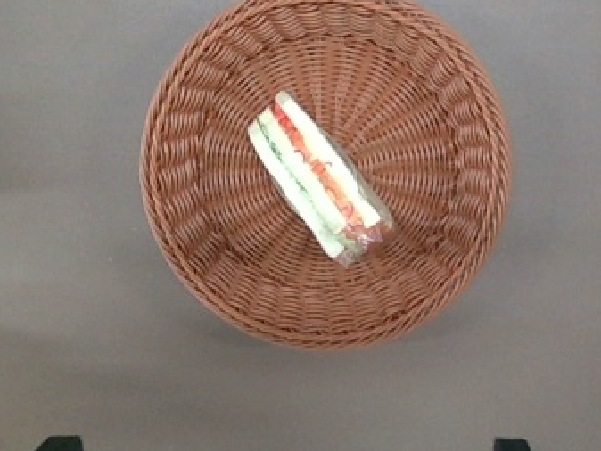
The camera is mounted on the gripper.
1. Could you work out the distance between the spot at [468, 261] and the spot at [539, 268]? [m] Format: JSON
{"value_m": 0.097}
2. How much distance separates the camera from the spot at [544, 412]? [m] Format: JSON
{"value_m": 0.635}
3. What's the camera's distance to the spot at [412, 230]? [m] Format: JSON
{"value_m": 0.593}
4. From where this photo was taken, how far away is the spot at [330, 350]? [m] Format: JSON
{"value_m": 0.577}
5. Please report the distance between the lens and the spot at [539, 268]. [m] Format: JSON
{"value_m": 0.609}
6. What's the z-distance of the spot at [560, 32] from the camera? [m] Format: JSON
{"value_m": 0.569}
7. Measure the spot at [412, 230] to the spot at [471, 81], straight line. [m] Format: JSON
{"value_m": 0.139}
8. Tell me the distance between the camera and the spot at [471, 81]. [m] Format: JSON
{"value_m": 0.524}
